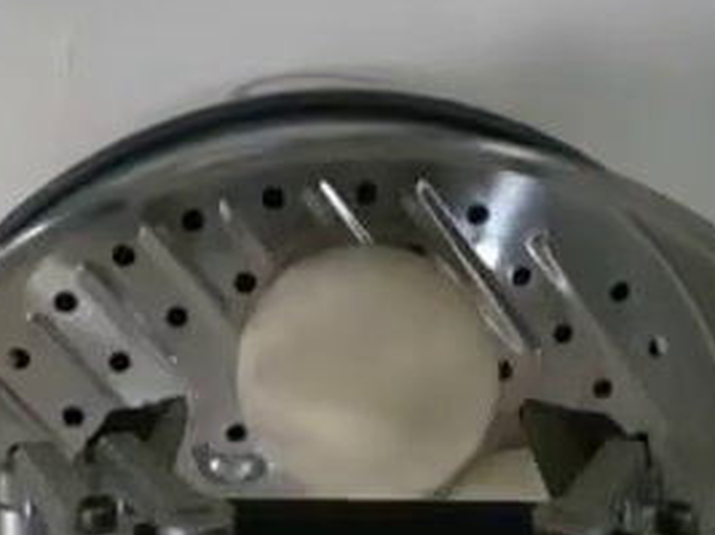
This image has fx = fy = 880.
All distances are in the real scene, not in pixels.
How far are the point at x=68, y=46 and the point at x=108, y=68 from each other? approx 1.9 cm
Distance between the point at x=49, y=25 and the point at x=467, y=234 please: It's about 21.5 cm.
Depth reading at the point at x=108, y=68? That's 37.8 cm.
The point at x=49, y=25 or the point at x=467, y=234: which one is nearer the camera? The point at x=467, y=234 sits closer.
